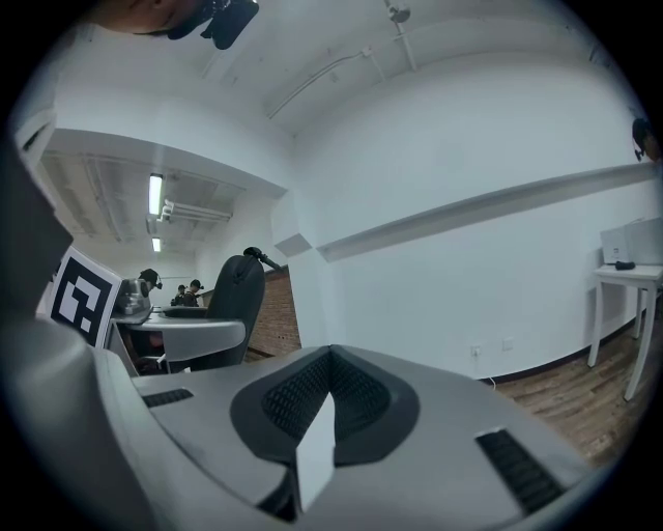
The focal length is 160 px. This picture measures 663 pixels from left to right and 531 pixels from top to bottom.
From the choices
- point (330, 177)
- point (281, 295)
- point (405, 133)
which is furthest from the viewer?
point (281, 295)

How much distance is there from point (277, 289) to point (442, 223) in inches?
71.39

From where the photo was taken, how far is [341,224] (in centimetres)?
124.0

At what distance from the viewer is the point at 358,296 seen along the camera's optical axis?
130.4 centimetres

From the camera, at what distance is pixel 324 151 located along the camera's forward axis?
130.5 centimetres

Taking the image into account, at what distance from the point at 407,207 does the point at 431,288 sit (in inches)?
23.14

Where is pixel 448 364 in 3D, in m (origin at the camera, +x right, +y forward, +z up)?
(0.846, 0.874, -0.736)

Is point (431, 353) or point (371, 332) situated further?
point (371, 332)

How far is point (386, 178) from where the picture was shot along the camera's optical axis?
3.385 feet

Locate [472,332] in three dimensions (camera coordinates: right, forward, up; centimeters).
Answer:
(95.8, 80.4, -46.7)

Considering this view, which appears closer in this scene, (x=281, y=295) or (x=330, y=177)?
(x=330, y=177)

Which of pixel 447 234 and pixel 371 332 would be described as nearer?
pixel 447 234

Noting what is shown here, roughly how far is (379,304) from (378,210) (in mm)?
728

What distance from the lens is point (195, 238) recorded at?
10.898 ft

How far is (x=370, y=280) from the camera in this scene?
1253 millimetres

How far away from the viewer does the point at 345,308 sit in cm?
137.3

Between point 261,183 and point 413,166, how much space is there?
1.17m

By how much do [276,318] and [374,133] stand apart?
7.276 ft

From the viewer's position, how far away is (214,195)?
7.118 ft

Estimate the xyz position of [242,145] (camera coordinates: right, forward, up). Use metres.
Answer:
(-0.693, 0.942, 0.916)

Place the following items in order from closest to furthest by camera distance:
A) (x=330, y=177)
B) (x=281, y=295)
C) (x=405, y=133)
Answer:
(x=405, y=133)
(x=330, y=177)
(x=281, y=295)

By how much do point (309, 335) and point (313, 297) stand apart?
0.37 metres

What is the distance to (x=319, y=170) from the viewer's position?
1.34m
